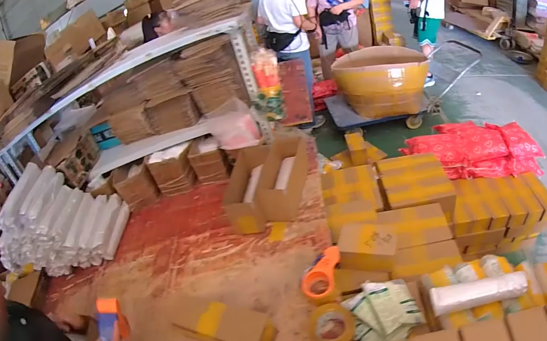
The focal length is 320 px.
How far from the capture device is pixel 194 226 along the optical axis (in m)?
1.230

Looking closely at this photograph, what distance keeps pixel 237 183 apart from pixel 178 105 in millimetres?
501

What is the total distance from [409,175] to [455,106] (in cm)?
229.1

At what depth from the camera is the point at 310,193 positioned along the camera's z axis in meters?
1.174

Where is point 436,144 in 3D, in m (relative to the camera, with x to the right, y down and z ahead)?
(0.845, -0.161, 1.556)

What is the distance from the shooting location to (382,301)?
2.641 feet

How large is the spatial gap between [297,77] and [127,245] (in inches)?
52.93

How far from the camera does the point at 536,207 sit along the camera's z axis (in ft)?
4.063

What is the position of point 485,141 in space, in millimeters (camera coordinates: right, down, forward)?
(1128, -202, 1489)

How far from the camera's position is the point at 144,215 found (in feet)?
4.542

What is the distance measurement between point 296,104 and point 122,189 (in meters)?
1.004

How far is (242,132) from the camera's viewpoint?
1208mm

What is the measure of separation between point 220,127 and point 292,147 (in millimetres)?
290

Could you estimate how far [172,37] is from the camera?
1.108 m

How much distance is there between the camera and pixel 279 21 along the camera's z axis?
239.2 centimetres

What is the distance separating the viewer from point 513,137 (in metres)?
1.462

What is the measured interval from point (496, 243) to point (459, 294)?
100.8 centimetres

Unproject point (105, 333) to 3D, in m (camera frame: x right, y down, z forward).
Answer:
(-0.450, 0.358, 0.653)
